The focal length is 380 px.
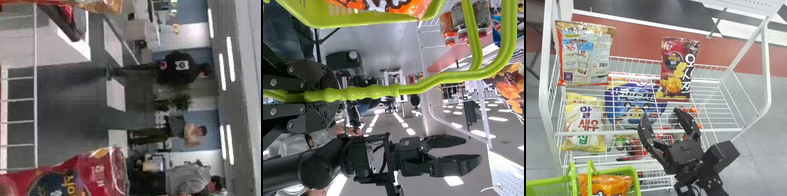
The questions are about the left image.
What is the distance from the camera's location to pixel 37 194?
393mm

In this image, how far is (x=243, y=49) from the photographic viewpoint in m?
0.431

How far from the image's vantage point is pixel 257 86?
1.395 feet

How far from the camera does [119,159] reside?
453 mm

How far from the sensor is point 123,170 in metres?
0.460

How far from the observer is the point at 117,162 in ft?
1.482
